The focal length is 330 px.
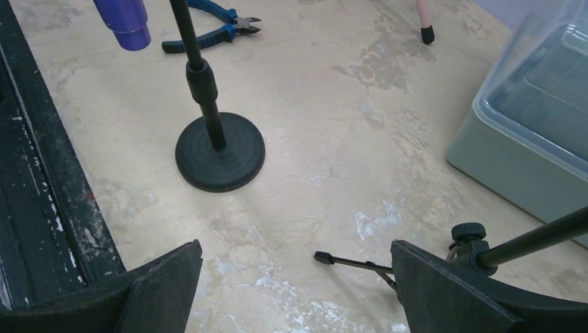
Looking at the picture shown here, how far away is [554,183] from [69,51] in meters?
0.649

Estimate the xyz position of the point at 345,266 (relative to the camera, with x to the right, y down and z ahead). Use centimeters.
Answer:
(5.7, 11.0, 35.9)

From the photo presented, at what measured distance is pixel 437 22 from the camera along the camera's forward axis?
569 mm

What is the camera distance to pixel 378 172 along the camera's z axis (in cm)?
41.8

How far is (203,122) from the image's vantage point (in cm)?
42.5

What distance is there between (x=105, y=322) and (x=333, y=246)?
0.314 meters

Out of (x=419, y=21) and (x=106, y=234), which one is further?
(x=419, y=21)

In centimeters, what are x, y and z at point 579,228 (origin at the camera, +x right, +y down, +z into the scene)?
(12.5, 2.7, 13.9)

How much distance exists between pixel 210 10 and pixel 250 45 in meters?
0.098

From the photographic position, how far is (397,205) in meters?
0.398

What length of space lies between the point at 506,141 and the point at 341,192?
0.184 meters

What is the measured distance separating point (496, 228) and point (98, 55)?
1.942 feet

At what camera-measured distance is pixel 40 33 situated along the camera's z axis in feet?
1.639

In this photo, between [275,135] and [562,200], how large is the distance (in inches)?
13.20

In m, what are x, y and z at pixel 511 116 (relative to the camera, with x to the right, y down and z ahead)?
(0.216, -0.050, 0.319)

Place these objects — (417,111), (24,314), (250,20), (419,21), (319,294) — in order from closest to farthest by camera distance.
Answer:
(24,314) < (319,294) < (417,111) < (250,20) < (419,21)

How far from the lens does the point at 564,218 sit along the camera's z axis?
0.146 m

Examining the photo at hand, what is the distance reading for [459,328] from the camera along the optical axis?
8.3cm

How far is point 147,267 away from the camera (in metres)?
0.102

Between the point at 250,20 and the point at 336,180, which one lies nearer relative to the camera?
the point at 336,180

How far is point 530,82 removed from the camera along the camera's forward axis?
0.290 metres

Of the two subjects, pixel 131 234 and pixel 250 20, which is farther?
pixel 250 20

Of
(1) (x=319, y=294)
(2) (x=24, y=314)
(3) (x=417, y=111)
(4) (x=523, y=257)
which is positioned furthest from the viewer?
(3) (x=417, y=111)
